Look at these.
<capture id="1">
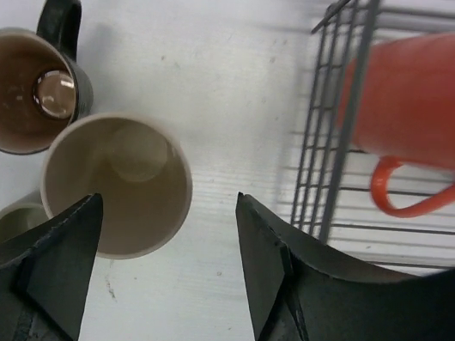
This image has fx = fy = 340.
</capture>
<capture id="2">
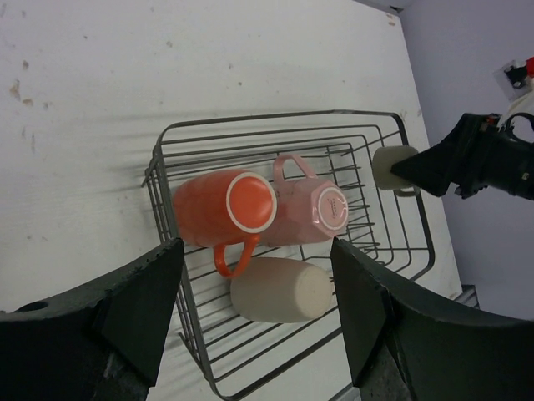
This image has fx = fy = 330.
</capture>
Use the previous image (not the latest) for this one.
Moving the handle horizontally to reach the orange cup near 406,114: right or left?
right
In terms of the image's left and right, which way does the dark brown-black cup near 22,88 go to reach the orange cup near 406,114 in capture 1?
right
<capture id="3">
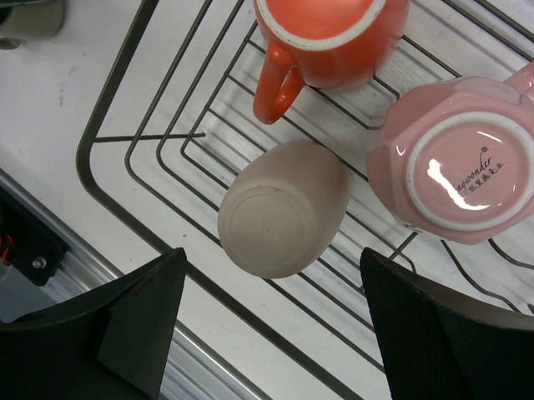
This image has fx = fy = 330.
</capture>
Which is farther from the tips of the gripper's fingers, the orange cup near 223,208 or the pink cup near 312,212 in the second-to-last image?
the pink cup
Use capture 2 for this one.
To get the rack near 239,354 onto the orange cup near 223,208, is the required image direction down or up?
up
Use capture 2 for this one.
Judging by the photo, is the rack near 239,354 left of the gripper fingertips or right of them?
left
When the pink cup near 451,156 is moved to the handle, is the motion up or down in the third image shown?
up
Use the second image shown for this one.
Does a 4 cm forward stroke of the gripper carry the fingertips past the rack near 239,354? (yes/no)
no
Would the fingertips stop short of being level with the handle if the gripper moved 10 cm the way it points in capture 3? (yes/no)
no
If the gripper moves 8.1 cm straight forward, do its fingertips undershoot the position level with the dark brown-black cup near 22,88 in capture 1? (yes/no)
yes
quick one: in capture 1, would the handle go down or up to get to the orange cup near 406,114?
down
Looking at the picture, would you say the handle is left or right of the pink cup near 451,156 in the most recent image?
left
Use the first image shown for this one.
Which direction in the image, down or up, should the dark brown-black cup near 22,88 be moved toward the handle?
up
